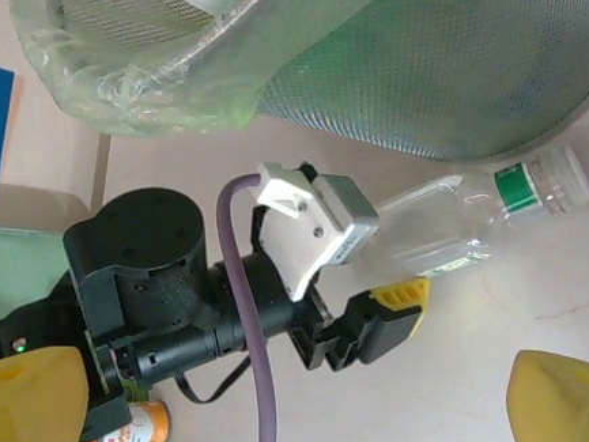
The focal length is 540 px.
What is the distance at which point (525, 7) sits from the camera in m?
0.229

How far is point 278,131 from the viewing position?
1.812 ft

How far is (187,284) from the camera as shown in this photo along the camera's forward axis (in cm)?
27.2

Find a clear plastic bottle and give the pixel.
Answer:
(442, 225)

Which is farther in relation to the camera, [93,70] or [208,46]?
[93,70]

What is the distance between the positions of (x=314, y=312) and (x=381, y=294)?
0.152 feet

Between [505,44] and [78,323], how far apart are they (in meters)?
0.269

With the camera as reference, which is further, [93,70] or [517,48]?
[517,48]

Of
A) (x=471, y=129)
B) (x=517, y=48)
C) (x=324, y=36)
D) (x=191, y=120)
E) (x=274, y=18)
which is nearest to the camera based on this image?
(x=274, y=18)

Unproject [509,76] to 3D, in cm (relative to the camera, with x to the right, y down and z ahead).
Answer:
(10.9, -7.3, 26.7)

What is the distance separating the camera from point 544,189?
1.074ft

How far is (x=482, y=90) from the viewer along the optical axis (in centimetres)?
26.8

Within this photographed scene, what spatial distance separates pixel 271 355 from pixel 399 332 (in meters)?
0.201

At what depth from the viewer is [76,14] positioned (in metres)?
0.280

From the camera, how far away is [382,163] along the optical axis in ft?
1.501

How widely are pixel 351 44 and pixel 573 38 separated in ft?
0.497

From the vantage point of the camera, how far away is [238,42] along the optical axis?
171mm

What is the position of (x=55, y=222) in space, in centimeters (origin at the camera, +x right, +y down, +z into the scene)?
(-36.4, 0.2, 80.9)
